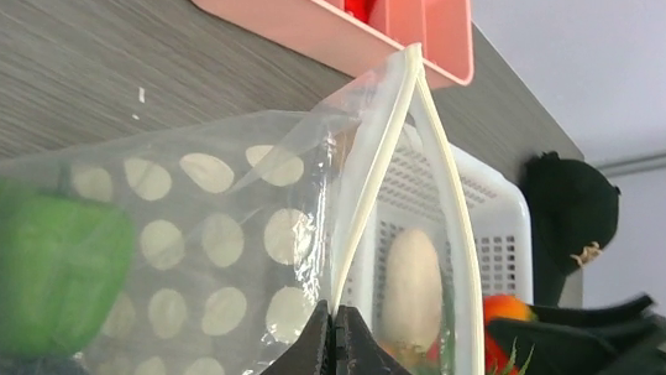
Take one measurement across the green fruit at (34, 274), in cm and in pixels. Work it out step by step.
Actual span ~ 9.5 cm
Endpoints: (16, 354), (54, 194)
Apparent span = sqrt((54 - 16)**2 + (354 - 194)**2) = 164 px
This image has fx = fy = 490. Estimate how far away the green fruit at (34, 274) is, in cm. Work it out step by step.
Depth = focal length * actual span / apparent span = 490 * 9.5 / 164 = 28.4 cm
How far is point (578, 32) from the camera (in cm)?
71.1
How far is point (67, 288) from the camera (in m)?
0.284
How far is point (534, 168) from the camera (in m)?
0.774
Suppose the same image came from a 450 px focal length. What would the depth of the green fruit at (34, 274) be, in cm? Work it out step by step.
Depth = focal length * actual span / apparent span = 450 * 9.5 / 164 = 26.1 cm
